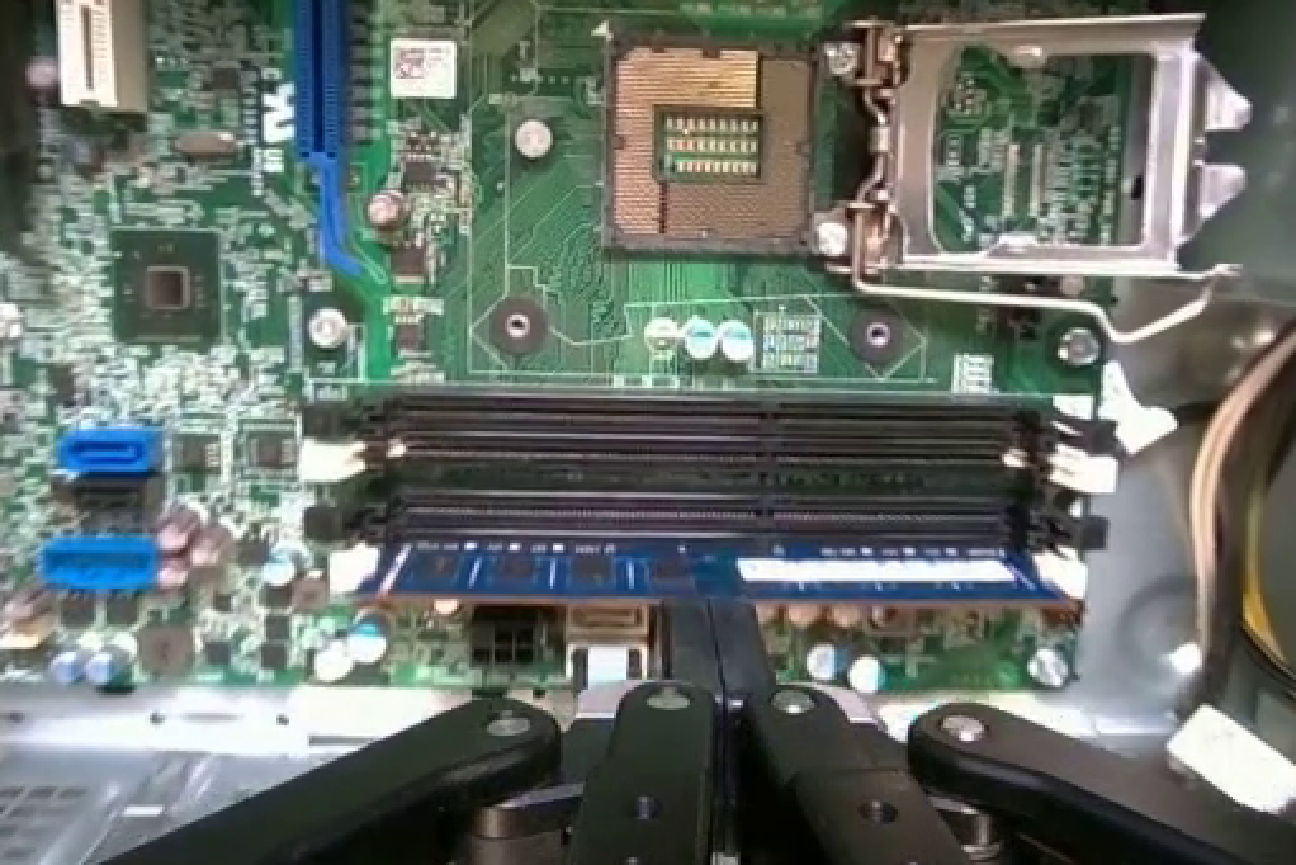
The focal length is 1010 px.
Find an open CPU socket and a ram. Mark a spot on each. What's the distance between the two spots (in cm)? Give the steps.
Open CPU socket: pixel (713, 143), depth: about 20.3 cm
Ram: pixel (584, 572), depth: about 19.6 cm
Offset across the image: about 8.9 cm
Depth offset = 20.3 - 19.6 = 0.7 cm
Total distance = sqrt(offset across the image^2 + depth offset^2) = sqrt(8.9^2 + 0.7^2) = 8.9 cm
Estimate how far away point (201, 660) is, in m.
0.218
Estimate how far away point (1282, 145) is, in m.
0.171
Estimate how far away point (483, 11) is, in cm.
19.9
